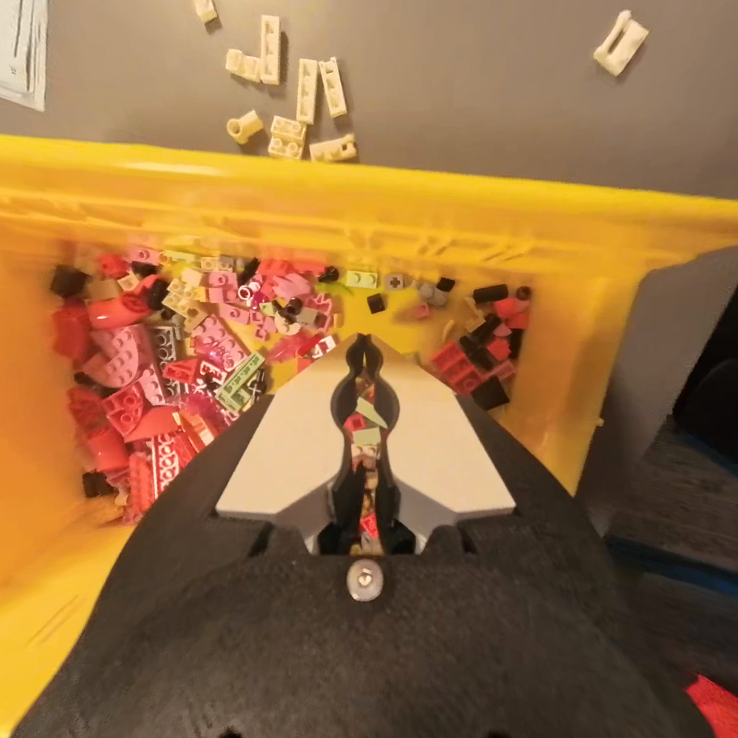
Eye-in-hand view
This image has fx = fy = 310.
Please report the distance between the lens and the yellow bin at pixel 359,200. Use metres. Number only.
0.075

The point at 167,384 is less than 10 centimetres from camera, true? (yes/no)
No.

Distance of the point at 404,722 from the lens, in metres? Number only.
0.038

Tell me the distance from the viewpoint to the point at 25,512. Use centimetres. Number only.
17.6

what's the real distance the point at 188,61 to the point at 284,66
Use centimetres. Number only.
4.8

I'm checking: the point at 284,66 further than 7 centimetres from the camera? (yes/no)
Yes.

